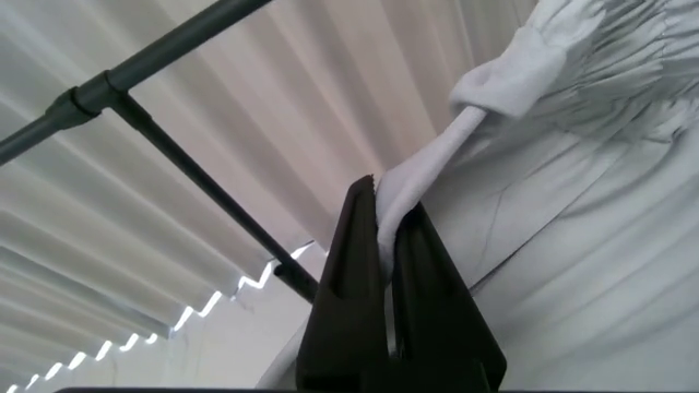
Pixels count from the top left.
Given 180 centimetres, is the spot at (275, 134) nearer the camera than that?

Yes

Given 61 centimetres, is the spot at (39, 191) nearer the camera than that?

No

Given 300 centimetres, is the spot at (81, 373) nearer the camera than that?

Yes

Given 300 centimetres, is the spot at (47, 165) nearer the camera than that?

Yes

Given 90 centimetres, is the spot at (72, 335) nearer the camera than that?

No

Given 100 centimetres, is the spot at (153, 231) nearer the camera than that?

No

